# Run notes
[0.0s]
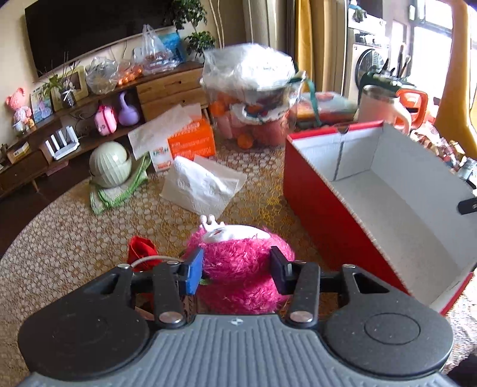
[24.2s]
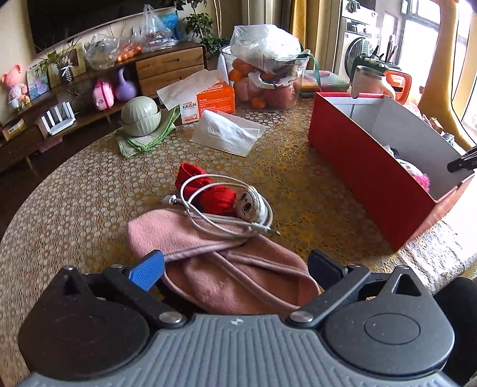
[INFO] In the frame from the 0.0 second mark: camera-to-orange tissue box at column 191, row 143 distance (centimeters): 41.0
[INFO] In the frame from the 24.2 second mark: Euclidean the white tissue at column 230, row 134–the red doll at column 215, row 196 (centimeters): 19.3
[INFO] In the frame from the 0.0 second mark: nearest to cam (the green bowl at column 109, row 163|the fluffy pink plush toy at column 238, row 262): fluffy pink plush toy
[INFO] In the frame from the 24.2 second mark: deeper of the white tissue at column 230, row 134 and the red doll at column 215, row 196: white tissue
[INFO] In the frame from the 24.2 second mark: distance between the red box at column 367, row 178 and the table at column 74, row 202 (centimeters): 49.3
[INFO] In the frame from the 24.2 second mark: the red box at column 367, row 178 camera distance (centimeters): 28.6
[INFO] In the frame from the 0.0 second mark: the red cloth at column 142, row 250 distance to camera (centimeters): 25.0
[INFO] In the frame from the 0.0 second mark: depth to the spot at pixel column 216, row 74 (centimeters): 33.6
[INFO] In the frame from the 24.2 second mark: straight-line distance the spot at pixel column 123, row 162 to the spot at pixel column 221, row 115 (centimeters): 22.3
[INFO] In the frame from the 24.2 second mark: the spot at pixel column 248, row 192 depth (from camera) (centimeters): 26.7
